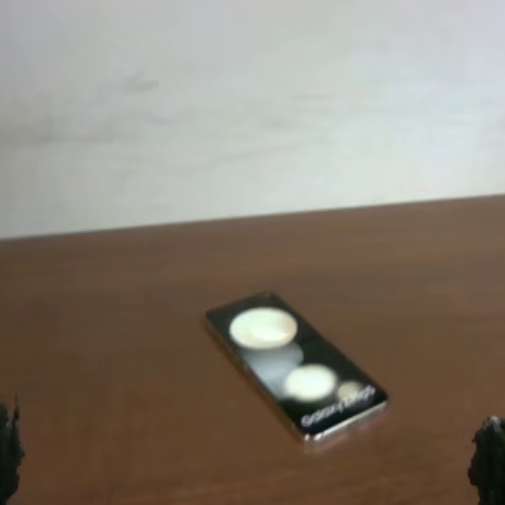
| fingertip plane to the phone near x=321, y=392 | 208 mm. |
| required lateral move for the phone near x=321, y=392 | Right. |
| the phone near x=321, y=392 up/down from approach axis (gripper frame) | 164 mm down. |
